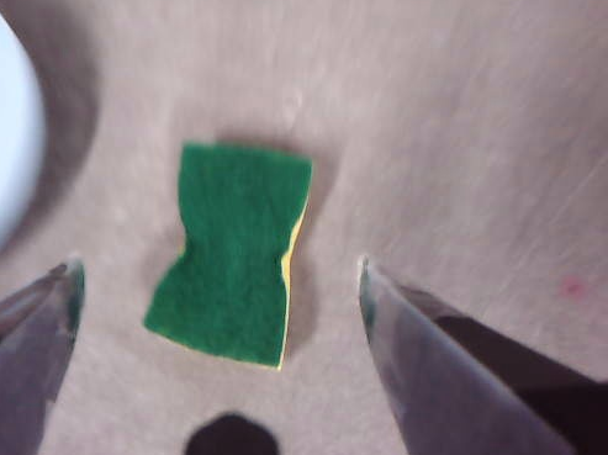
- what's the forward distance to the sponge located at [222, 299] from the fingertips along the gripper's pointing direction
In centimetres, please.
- 10.0 centimetres
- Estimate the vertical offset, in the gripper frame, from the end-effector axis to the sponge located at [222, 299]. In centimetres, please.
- down 7.7 centimetres
